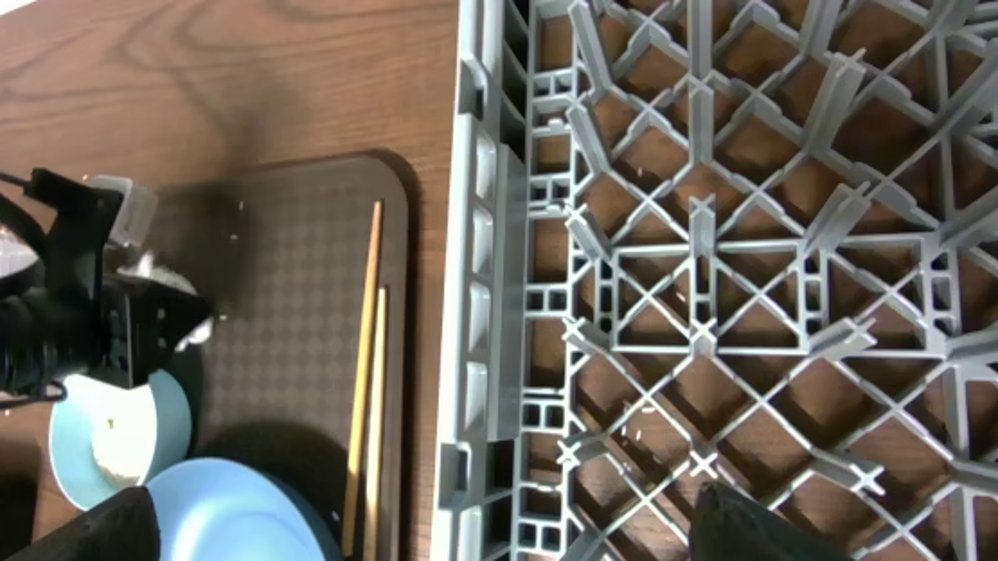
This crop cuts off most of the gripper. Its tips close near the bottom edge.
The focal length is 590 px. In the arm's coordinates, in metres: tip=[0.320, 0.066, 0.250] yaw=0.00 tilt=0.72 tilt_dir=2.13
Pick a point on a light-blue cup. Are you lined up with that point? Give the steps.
Light-blue cup: at (153, 403)
Spot straight below the gripper: (623, 457)
Error right in the image ≈ -0.321 m
Error up in the image ≈ 0.028 m
Image right, in the arm's axes = (cos(yaw), sin(yaw)) = (cos(0.00), sin(0.00)) = (1.000, 0.000)
Image up, in the arm's axes = (-sin(yaw), cos(yaw)) = (0.000, 1.000)
Move = error right × image right + error up × image up = -0.321 × (1.000, 0.000) + 0.028 × (0.000, 1.000) = (-0.321, 0.028) m
Goal = tip + move = (0.320, 0.066) + (-0.321, 0.028) = (-0.001, 0.094) m
Distance to move = √((-0.321)² + 0.028²) = 0.322 m
Lined up (within 0.02 m)? 0.322 ≥ 0.02, so no
